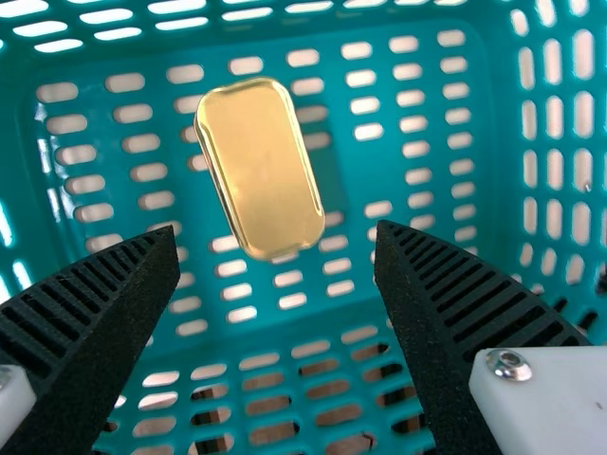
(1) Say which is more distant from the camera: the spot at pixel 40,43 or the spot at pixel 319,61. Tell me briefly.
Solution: The spot at pixel 319,61 is the farther one.
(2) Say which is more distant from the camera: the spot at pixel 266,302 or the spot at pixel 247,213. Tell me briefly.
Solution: The spot at pixel 266,302 is the farther one.
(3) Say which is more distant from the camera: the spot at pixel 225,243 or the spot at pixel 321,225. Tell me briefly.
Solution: The spot at pixel 225,243 is the farther one.
